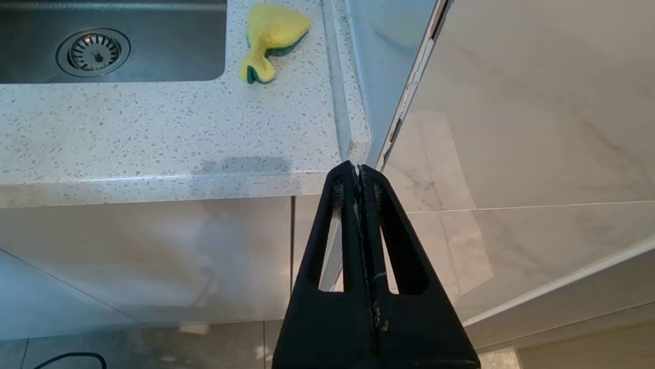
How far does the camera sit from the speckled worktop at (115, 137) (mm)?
The speckled worktop at (115, 137) sits about 293 mm away.

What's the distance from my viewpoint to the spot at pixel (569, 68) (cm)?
20.0 cm or so.

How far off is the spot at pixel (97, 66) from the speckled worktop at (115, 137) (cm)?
About 41.8 cm, straight-line.

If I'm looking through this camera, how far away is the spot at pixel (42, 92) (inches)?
I'd say 12.1 in.

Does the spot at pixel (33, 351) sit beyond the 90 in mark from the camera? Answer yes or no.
No

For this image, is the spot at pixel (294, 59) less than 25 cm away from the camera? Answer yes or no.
No

